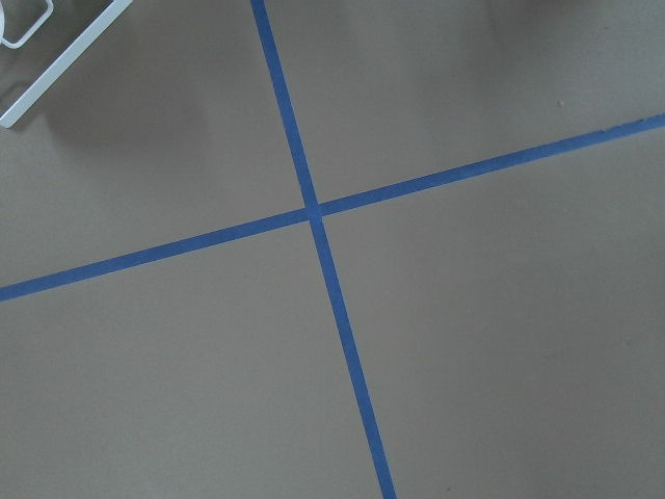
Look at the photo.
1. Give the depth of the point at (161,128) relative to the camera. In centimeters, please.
Approximately 36 centimeters.
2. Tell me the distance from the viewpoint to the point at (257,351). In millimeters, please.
That's 364 millimeters.
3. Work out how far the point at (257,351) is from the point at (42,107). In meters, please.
They're about 0.24 meters apart.
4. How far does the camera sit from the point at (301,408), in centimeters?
Close to 36 centimeters.
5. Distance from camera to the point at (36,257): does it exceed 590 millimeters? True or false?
False.
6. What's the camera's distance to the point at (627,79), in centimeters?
Its depth is about 37 centimeters.
